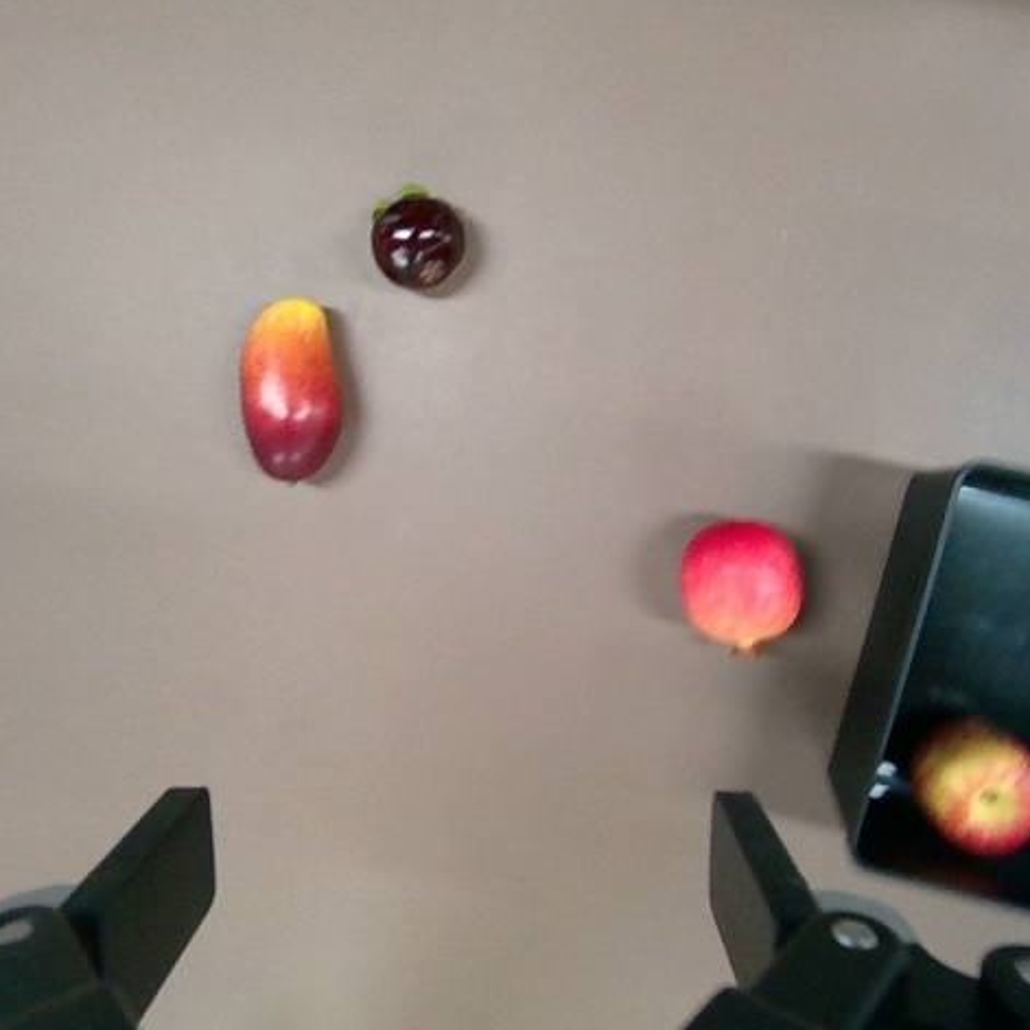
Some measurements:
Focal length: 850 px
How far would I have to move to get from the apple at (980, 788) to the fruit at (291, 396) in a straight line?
roughly 487 mm
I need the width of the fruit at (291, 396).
roughly 63 mm
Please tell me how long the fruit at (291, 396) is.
roughly 119 mm
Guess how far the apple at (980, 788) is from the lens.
roughly 502 mm
